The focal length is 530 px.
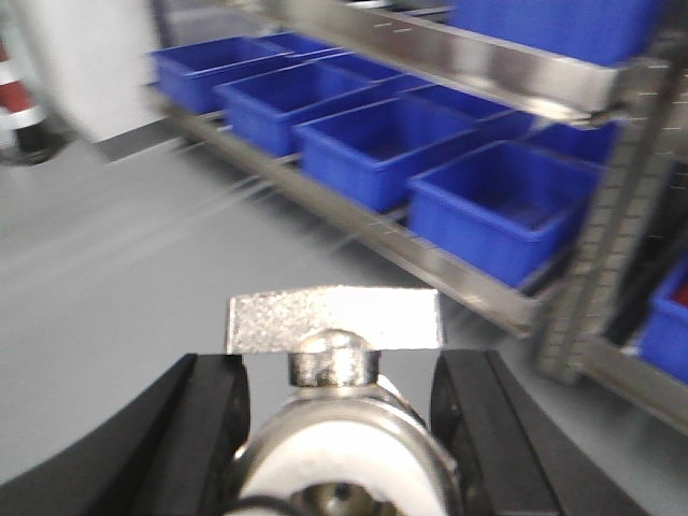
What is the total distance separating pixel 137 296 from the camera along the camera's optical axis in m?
1.74

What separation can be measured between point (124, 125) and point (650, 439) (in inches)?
86.68

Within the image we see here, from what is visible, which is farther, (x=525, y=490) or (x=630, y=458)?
(x=630, y=458)

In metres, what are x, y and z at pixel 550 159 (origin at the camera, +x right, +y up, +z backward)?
(0.593, 0.201, -1.450)

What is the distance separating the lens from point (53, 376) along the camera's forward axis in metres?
1.48

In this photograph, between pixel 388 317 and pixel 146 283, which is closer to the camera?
pixel 388 317

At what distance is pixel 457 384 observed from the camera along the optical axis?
0.11 meters

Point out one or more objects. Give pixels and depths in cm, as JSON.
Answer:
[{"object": "silvery valve", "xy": [339, 447], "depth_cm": 9.2}]

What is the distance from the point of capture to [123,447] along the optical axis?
0.08 m

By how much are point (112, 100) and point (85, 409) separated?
1.40m

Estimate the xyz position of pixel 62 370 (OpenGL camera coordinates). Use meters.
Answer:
(-0.750, -0.381, -1.493)

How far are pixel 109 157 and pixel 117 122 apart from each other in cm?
18.1

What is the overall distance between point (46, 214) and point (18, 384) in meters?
0.90

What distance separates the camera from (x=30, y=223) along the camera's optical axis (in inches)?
81.67

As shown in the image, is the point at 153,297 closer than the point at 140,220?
Yes

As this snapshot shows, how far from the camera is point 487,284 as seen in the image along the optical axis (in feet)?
4.02

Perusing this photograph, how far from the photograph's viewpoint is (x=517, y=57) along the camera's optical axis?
2.989ft

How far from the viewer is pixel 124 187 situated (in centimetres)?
230.4
